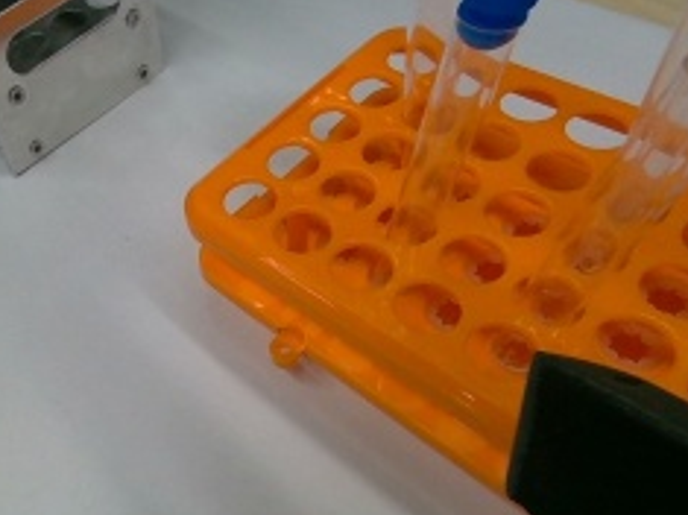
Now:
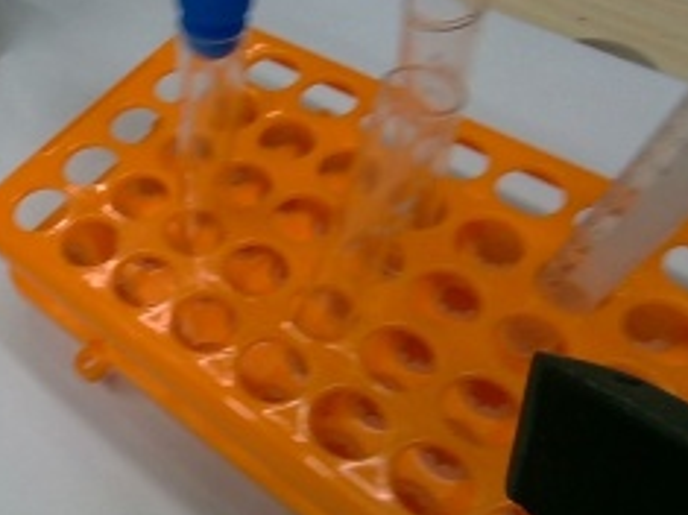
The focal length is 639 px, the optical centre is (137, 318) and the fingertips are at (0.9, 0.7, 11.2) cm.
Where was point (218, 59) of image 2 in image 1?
[489, 50]
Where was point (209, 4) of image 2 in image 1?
out of view
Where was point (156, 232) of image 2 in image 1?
[365, 224]
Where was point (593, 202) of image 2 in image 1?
out of view
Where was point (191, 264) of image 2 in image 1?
[407, 254]
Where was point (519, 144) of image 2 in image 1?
out of view
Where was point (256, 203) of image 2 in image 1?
[469, 200]
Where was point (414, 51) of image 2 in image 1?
out of view
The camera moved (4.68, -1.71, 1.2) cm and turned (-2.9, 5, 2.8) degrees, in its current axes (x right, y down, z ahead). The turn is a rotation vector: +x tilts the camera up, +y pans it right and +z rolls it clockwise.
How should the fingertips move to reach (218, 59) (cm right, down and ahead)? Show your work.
Same point in image 1: (489, 50)
Lens distortion: small
Without the rotation = (489, 50) rotated by (2.9, -5, -2.8) degrees = (413, 8)
Shift in x = 413 - 218 = 195 px
Pixels from centre = 413 - 137 = 276 px
Depth = (focal length * move right - pixels from centre * move ahead) / shift = (639 * 4.68 - 276 * 1.2) / 195 = (2990.52 - 331.2) / 195 = 2659.32 / 195 = 13.6 cm
Right of the camera = (x - centre x) * depth / focal length = (218 - 137) * 13.6 / 639 = 1.7 cm
Down from the camera = (y - centre y) * depth / focal length = (59 - 318) * 13.6 / 639 = -5.5 cm
From the fingertips = (right, down, depth) - fingertips = (1.7, -5.5, 13.6) - (0.9, 0.7, 11.2) = (0.8, -6.2, 2.4) cm
Between the fingers? no
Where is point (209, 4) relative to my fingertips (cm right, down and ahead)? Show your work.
Same point in image 1: out of view, so can't triangulate
Estimated depth ≈ 12.1 cm
Right of the camera = (x - centre x) * depth / focal length = (209 - 137) * 12.1 / 639 = 1.4 cm
Down from the camera = (y - centre y) * depth / focal length = (4 - 318) * 12.1 / 639 = -5.9 cm
From the fingertips = (right, down, depth) - fingertips = (1.4, -5.9, 12.1) - (0.9, 0.7, 11.2) = (0.5, -6.6, 0.9) cm
Between the fingers? no
